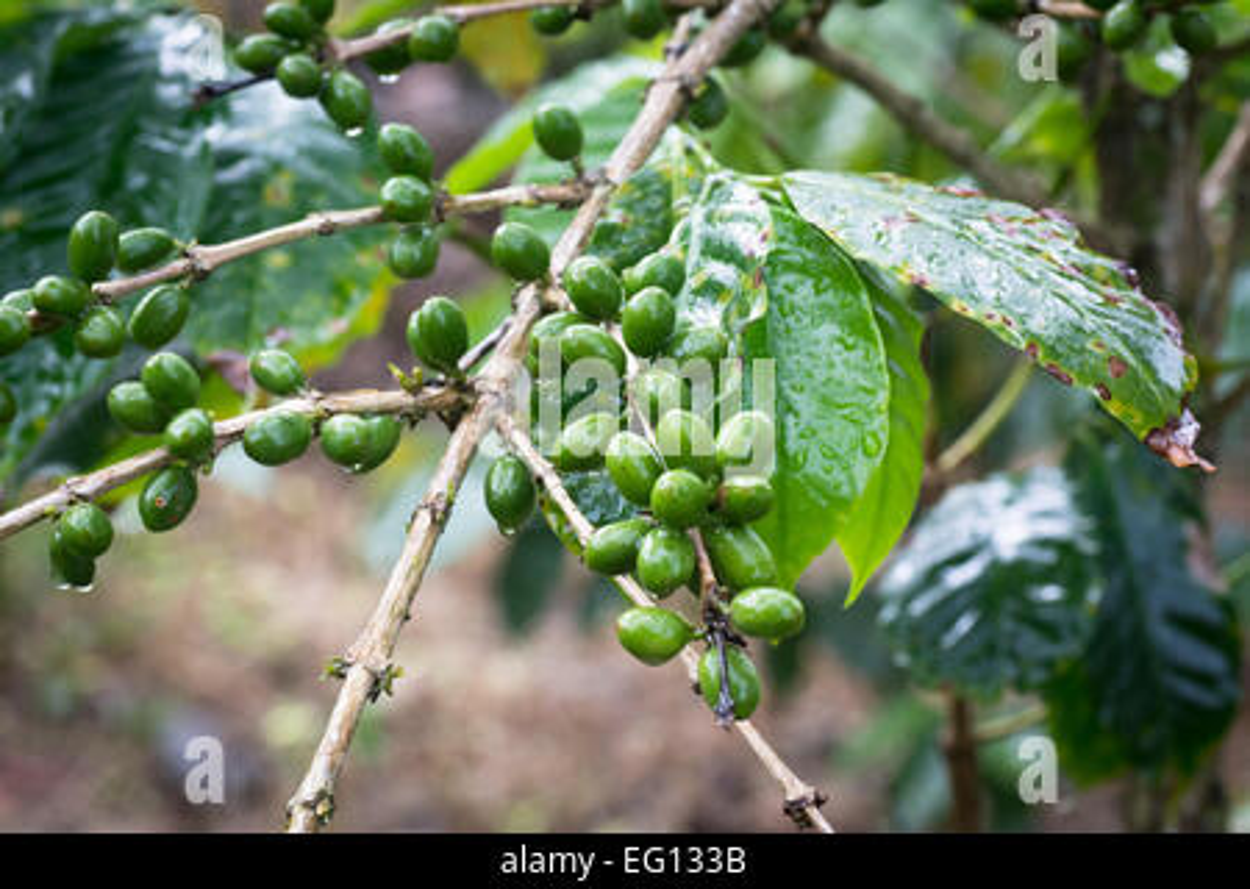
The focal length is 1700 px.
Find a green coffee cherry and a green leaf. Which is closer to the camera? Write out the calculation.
Green coffee cherry: pixel (654, 634), depth ≈ 31.7 cm
Green leaf: pixel (1018, 287), depth ≈ 36.2 cm
Depths: 31.7 < 36.2
Closer: green coffee cherry
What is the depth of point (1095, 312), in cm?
36.5
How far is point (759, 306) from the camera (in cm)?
36.8
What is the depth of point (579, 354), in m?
0.343
